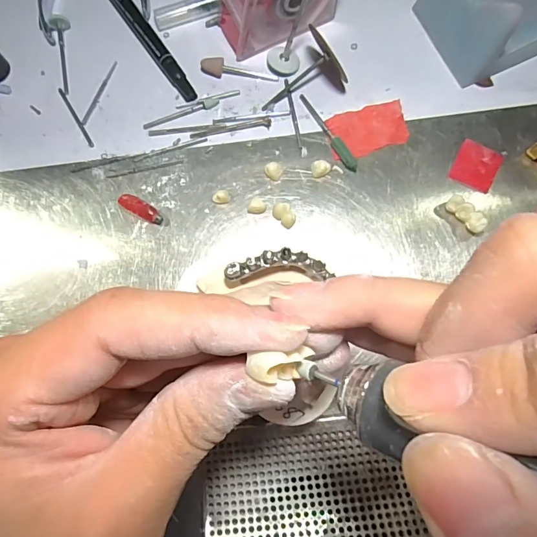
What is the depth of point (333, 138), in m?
0.23
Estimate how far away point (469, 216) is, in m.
0.21
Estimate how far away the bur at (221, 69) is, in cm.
24.2
